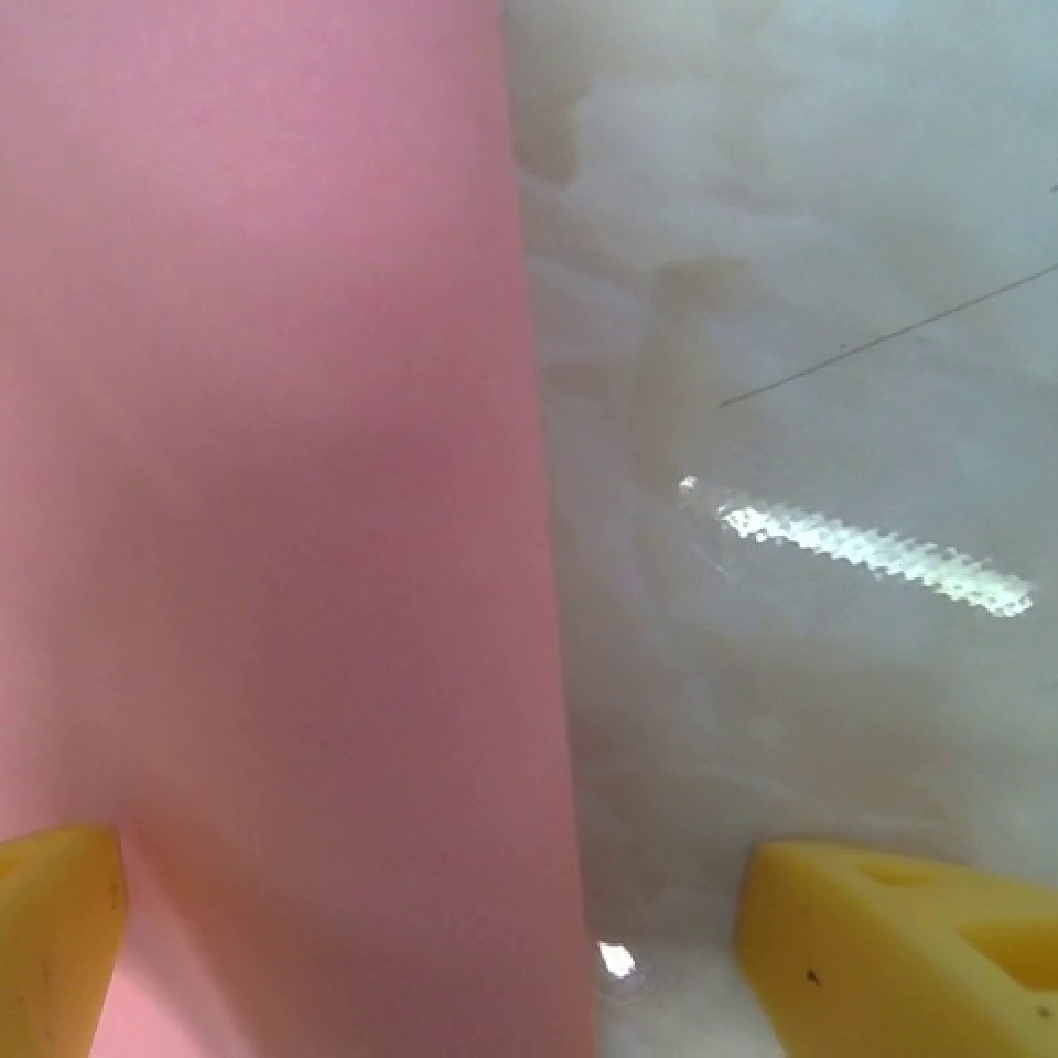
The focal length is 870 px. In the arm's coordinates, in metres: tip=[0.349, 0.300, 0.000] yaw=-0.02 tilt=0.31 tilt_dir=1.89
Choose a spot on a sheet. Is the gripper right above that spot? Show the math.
Sheet: pixel (175, 441)
Going straight down, the gripper lands at: (445, 865)
Gap right in the image ≈ -0.025 m
Gap up in the image ≈ 0.046 m
Image right, in the arm's axes = (cos(yaw), sin(yaw)) = (cos(-0.02), sin(-0.02)) = (1.000, -0.020)
Image up, in the arm's axes = (-sin(yaw), cos(yaw)) = (0.020, 1.000)
Move = gap right × image right + gap up × image up = -0.025 × (1.000, -0.020) + 0.046 × (0.020, 1.000) = (-0.024, 0.046) m
Goal = tip + move = (0.349, 0.300) + (-0.024, 0.046) = (0.325, 0.346) m
Distance to move = √((-0.024)² + 0.046²) = 0.052 m
Lined up (within 0.02 m)? 0.052 ≥ 0.02, so no
